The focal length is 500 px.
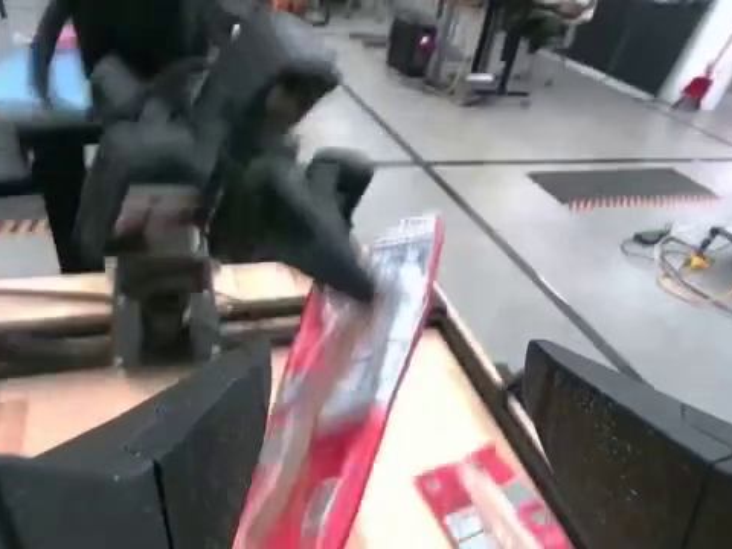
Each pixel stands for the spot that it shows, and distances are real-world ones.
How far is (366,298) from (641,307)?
2.448m

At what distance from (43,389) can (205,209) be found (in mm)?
402

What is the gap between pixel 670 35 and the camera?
4.356 metres

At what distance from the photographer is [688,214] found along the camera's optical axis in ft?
10.199

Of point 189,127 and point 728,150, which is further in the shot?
point 728,150

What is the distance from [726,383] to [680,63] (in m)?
3.560

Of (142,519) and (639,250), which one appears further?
(639,250)

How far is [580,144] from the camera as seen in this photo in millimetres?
3708

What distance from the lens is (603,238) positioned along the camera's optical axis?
2.741 metres

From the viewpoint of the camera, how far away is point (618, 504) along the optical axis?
7.6 cm

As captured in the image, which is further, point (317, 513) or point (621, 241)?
point (621, 241)

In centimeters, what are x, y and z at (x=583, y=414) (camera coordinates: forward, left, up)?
(8.4, -3.7, -2.4)

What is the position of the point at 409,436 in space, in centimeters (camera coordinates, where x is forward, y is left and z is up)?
(54.8, -4.8, -18.0)

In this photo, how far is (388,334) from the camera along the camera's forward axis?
0.184m

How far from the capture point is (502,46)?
14.109ft

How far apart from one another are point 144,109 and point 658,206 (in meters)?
3.553

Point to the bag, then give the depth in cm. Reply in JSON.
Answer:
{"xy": [354, 366], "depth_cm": 18.8}

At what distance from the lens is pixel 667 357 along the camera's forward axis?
2054mm
